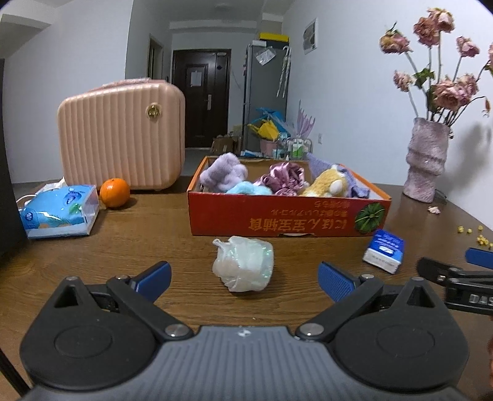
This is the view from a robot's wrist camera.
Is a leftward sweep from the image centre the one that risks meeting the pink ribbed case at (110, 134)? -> yes
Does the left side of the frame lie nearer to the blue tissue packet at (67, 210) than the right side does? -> yes
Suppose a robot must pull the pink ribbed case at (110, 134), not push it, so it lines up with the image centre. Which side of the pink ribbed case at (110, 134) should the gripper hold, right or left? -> right
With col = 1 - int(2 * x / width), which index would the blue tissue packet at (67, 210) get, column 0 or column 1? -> column 1
